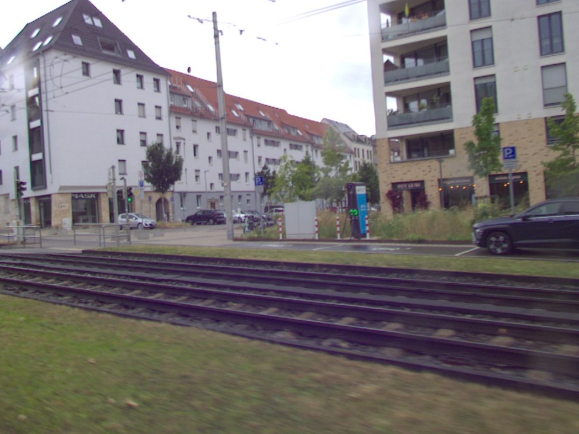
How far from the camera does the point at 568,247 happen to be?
16.1m

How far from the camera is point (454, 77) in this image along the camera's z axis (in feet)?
116

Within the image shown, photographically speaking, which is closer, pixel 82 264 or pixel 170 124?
pixel 82 264

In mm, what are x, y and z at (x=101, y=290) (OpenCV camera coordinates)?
(-3931, 1498, 11200)

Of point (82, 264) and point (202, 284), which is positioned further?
point (82, 264)

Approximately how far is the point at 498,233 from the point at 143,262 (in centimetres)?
1061

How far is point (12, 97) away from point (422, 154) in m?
41.1

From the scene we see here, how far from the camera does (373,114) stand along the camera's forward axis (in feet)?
123

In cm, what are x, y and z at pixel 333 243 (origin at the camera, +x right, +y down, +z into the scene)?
(182, 108, 2416)

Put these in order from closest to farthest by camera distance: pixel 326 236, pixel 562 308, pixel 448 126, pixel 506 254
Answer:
1. pixel 562 308
2. pixel 506 254
3. pixel 326 236
4. pixel 448 126

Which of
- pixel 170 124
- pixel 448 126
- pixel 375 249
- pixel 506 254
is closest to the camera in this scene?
pixel 506 254

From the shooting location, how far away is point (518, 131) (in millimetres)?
33922

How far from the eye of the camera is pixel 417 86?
36.3 m

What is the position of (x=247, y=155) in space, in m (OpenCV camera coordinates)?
(-6.09, -8.56, 77.99)

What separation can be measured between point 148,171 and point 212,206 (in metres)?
19.0

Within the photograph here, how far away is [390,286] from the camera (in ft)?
35.9

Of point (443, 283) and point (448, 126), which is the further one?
point (448, 126)

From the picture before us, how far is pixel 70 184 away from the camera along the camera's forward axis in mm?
48996

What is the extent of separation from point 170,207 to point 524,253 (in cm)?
4431

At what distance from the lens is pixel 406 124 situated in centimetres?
3682

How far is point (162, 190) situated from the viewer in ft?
165

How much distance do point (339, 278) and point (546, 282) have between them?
4.02 metres

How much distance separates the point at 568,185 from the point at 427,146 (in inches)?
618
